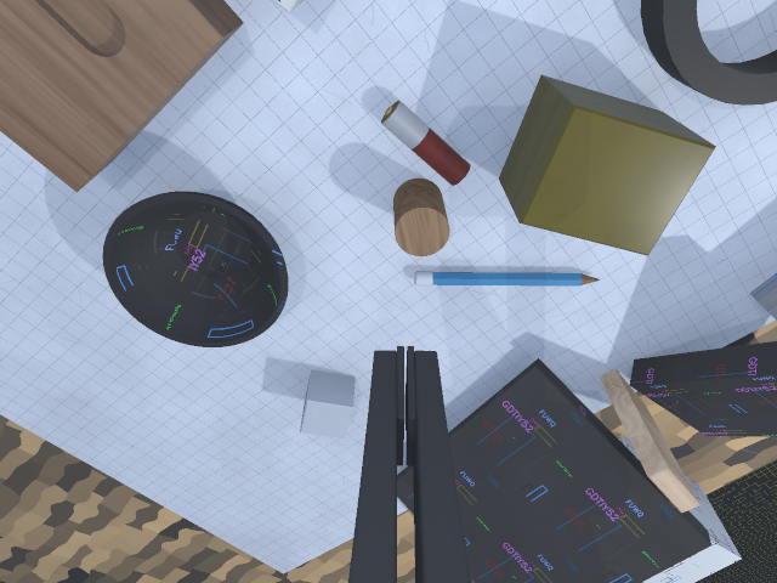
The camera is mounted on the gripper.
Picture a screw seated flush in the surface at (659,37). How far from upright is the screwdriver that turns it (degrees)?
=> 89
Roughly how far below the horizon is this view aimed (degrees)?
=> 56
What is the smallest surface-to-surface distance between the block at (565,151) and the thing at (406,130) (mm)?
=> 19
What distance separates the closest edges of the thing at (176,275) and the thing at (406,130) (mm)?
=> 77
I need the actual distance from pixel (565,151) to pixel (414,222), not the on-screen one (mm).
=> 77
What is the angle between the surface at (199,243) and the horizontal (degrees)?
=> 0
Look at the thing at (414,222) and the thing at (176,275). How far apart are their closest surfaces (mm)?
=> 58
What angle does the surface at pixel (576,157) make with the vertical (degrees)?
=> 90
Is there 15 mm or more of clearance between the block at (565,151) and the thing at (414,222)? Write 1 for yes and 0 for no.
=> 1
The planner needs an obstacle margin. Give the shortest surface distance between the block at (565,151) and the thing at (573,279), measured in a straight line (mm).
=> 42
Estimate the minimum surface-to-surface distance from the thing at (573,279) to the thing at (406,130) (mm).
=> 57
